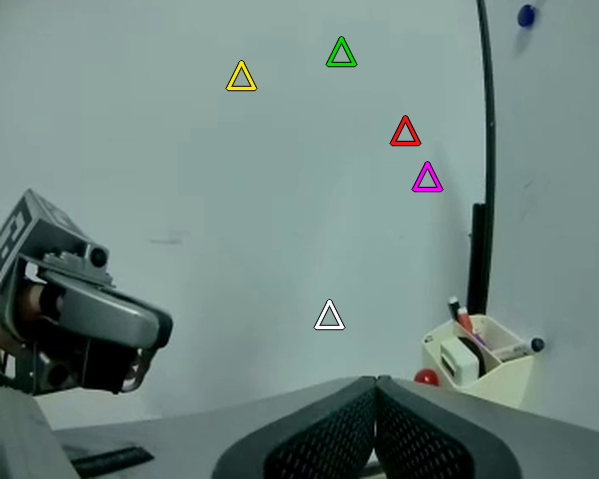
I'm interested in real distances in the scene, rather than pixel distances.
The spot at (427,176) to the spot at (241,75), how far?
65.7 centimetres
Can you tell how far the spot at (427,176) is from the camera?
73.0 centimetres
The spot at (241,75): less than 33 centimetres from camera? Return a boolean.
False
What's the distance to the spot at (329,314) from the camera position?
78.6 centimetres
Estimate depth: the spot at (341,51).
70.3 centimetres
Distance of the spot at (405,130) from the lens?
71.8 centimetres
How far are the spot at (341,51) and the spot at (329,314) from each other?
83.6 centimetres
